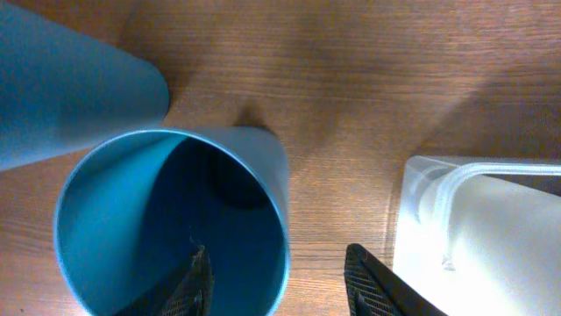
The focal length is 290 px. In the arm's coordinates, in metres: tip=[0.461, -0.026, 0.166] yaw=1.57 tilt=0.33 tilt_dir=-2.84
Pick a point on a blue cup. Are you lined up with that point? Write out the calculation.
Blue cup: at (167, 229)
Where the gripper would land: (299, 168)
Gap right in the picture ≈ -0.080 m
Gap up in the picture ≈ -0.024 m
Picture right, in the arm's axes = (cos(yaw), sin(yaw)) = (cos(1.57), sin(1.57)) = (0.001, 1.000)
Picture up, in the arm's axes = (-sin(yaw), cos(yaw)) = (-1.000, 0.001)
Move = gap right × picture right + gap up × picture up = -0.080 × (0.001, 1.000) + (-0.024) × (-1.000, 0.001) = (0.024, -0.080) m
Goal = tip + move = (0.461, -0.026) + (0.024, -0.080) = (0.485, -0.106) m
Distance to move = √(0.024² + (-0.080)²) = 0.084 m
Lined up (within 0.02 m)? 0.084 ≥ 0.02, so no
